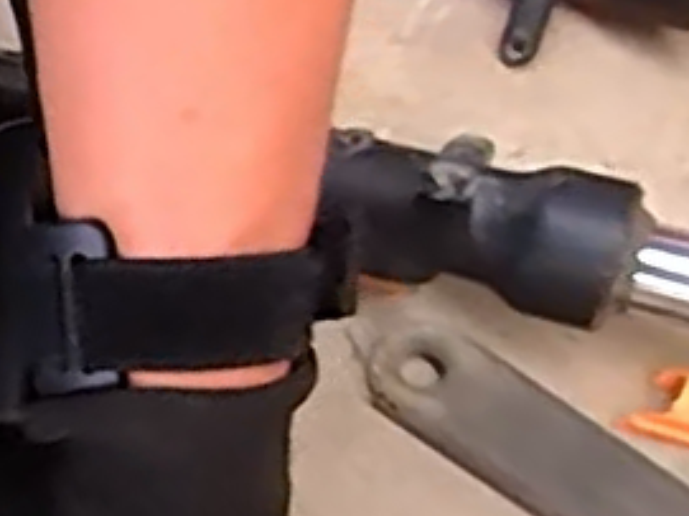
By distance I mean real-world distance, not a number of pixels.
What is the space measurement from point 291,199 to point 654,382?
223 mm

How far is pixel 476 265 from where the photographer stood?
418mm

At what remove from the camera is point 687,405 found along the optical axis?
446 mm

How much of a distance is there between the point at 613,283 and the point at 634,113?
116mm

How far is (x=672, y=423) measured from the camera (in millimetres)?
444

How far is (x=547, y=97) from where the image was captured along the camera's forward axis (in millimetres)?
514

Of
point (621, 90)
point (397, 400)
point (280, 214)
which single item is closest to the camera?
point (280, 214)

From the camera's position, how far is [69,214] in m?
0.273

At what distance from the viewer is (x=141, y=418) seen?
26.2 centimetres

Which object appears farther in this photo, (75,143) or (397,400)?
(397,400)

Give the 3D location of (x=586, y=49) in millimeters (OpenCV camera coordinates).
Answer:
(82, -72, 523)

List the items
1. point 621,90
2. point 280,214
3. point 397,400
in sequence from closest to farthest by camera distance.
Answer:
point 280,214 < point 397,400 < point 621,90

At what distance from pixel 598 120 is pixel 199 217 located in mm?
280

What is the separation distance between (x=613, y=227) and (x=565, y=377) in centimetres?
5.8

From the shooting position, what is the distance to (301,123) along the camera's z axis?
264 millimetres

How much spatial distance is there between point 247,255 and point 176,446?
0.038m

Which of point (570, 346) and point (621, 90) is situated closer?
point (570, 346)

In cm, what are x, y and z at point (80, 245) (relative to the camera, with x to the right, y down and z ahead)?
(-5.0, -0.3, 26.7)

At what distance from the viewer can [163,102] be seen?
250 millimetres

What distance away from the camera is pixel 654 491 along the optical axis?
1.392 ft

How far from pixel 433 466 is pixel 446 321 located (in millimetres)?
47

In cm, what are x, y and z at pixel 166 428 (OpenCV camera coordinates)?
(-3.3, 3.1, 26.0)

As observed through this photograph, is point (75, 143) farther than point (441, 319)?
No
